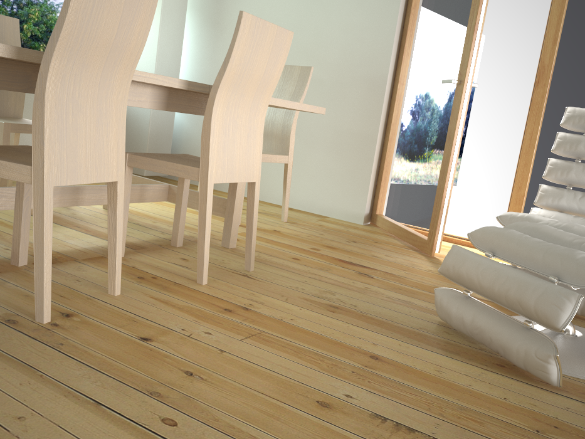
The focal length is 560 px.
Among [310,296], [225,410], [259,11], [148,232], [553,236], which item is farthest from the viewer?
[259,11]

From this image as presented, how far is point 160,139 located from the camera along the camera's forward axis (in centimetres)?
455

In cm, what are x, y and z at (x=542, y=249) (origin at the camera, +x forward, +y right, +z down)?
(180, 81, 10)

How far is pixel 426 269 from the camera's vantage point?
293 cm

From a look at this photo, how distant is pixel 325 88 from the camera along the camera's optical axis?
407cm

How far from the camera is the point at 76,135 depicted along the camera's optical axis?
1613 mm

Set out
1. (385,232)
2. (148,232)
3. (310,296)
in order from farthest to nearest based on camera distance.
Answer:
(385,232) → (148,232) → (310,296)

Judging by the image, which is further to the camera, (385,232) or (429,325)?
(385,232)

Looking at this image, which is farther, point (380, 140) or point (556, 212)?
point (380, 140)

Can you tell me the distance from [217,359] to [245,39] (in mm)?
1135

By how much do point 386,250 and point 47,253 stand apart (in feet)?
6.87

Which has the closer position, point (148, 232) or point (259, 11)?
point (148, 232)

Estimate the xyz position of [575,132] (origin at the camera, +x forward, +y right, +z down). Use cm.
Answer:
(339, 174, -54)

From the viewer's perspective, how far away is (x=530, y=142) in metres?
3.50

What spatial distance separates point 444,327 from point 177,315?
970 mm

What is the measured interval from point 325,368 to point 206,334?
0.37m

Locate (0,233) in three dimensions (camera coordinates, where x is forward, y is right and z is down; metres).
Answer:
(2.42, -1.27, 0.06)

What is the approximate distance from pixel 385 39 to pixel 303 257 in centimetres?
185

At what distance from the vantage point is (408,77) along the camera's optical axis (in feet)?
12.2

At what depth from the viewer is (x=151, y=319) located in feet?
5.67

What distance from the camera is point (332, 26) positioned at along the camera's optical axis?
400 cm

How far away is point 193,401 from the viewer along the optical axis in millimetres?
1293

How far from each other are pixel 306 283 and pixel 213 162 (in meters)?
0.66
